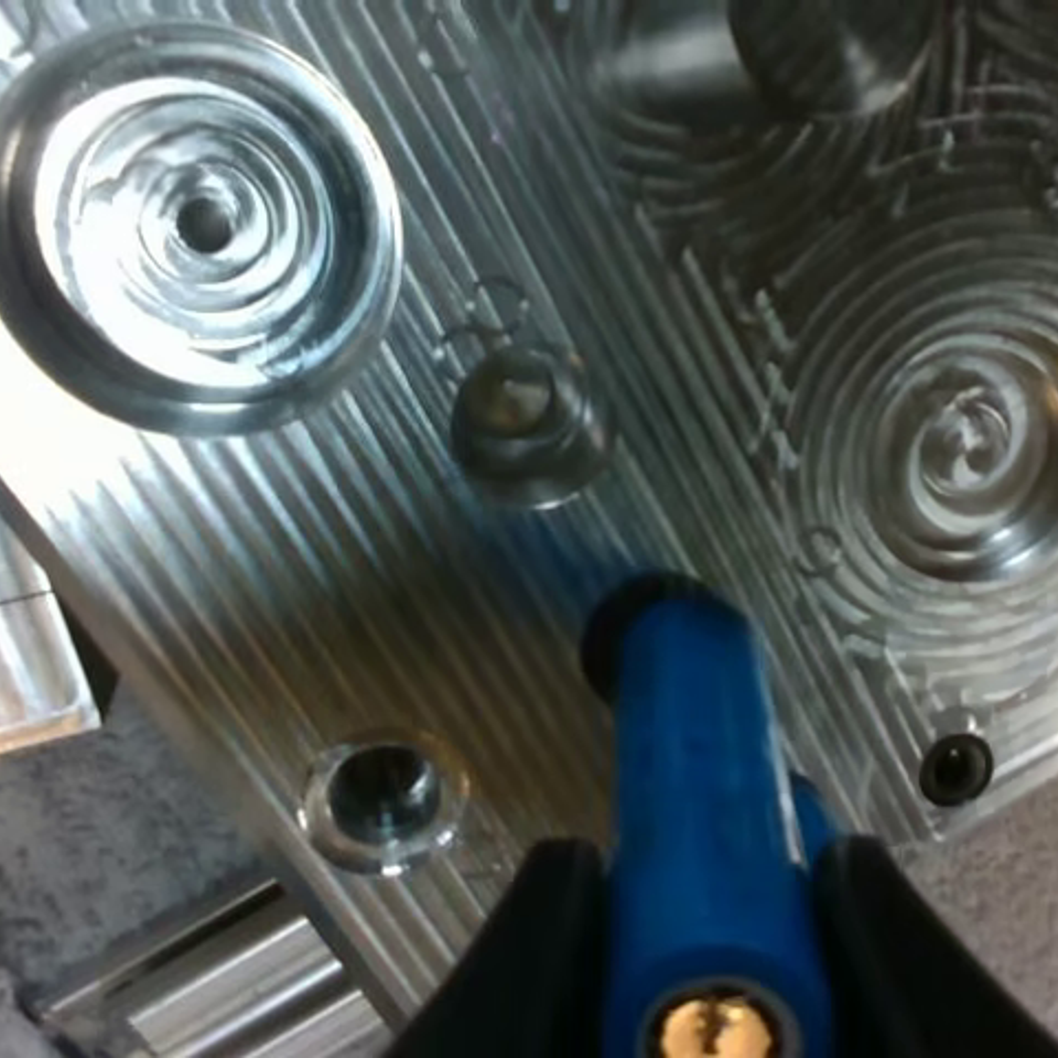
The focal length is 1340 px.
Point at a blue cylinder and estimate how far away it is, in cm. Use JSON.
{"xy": [710, 887], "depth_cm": 9.5}
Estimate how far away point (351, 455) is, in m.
0.145
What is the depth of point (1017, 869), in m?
0.255
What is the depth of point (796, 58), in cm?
10.3
